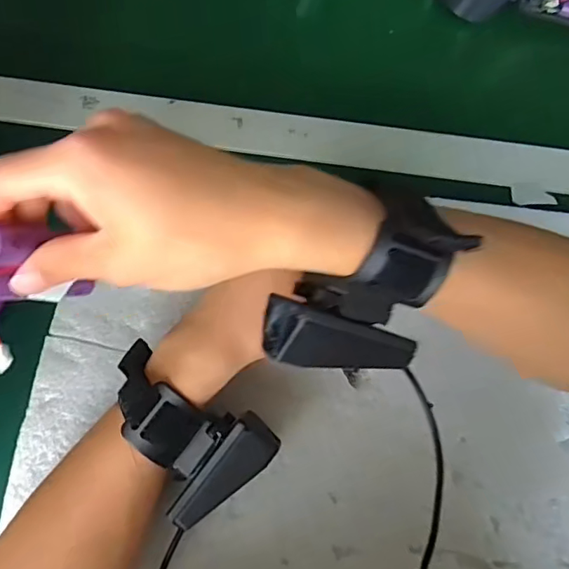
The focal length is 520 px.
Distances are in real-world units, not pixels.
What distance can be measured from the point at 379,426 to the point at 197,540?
0.134 metres

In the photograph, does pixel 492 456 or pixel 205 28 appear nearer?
pixel 492 456

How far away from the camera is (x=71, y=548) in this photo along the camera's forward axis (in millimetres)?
266

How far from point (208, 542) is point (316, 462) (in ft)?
0.266

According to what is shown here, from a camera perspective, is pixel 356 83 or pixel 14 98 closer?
pixel 14 98

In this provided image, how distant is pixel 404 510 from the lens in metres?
0.352

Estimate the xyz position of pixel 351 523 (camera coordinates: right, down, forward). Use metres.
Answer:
(0.037, 0.143, 0.345)

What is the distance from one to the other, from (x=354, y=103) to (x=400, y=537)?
0.454 m

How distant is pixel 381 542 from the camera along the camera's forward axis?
344 millimetres

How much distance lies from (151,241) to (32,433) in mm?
207

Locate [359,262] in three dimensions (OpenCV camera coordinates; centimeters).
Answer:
(2.9, -1.0, 21.3)

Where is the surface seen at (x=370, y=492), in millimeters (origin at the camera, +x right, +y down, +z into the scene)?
(51, 127, 353)

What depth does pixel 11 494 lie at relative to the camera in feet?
1.056

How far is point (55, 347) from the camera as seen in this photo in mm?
342

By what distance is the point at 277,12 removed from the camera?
55.7 centimetres

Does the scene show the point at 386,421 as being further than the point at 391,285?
Yes

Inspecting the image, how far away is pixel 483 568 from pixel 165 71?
0.563m

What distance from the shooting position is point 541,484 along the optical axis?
36.7cm

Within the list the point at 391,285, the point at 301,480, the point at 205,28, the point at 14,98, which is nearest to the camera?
the point at 391,285

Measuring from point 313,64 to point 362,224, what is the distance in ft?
1.480

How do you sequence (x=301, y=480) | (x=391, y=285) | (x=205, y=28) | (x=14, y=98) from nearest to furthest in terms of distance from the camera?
(x=391, y=285)
(x=301, y=480)
(x=14, y=98)
(x=205, y=28)

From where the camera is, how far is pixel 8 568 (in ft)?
0.880

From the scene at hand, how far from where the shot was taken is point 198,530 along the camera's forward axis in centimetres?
33.2
